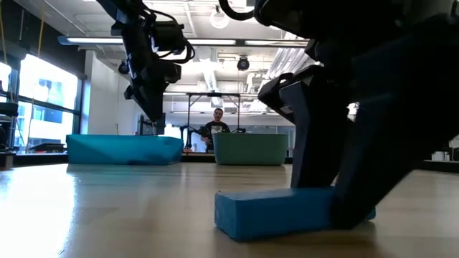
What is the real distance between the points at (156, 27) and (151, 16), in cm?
2.5
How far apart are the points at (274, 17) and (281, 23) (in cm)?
0.7
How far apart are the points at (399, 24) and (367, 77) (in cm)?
3.4
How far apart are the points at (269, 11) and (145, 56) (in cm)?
43.4
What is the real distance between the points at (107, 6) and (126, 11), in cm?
5.3
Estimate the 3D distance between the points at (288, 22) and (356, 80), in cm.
5.7
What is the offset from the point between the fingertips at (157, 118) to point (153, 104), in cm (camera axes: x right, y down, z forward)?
0.0, -2.8, -2.9
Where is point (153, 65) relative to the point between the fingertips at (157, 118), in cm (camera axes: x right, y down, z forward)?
2.0, -9.7, -8.8
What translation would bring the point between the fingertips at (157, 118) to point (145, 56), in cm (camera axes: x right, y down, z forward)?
-1.6, -13.2, -2.8
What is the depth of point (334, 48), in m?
0.149
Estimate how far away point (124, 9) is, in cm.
49.0
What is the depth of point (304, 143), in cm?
14.7
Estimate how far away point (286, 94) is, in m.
0.169
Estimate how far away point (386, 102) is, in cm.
10.4
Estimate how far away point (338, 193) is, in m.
0.109
